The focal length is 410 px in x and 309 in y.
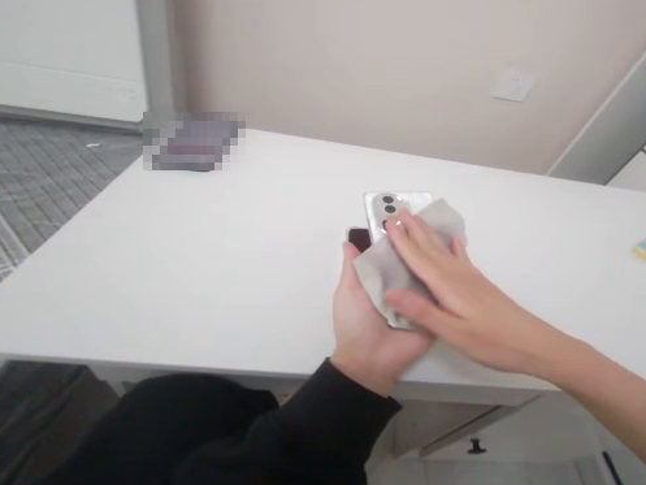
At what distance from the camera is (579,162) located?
94.3 centimetres

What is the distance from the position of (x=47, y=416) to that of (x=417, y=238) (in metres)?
0.499

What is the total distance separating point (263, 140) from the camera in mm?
622

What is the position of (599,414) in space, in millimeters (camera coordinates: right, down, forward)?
(179, 146, 270)

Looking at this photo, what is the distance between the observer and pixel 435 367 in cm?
39.9

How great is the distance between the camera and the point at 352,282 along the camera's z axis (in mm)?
351

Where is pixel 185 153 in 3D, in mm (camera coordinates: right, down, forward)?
(-179, -159, 573)

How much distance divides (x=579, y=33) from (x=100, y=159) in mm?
1059

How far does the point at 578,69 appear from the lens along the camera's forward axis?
813 millimetres

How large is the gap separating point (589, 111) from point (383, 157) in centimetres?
71.3

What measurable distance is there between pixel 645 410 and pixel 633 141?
0.874m

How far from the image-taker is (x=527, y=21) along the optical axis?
744mm

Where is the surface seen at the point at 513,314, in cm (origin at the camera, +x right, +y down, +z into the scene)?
(13.2, 6.6, 28.4)

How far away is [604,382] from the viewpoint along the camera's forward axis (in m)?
0.262

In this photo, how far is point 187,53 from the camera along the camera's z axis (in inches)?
34.63

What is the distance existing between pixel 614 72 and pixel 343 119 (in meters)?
0.675

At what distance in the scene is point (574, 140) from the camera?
3.098 feet

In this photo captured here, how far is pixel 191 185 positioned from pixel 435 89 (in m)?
0.690
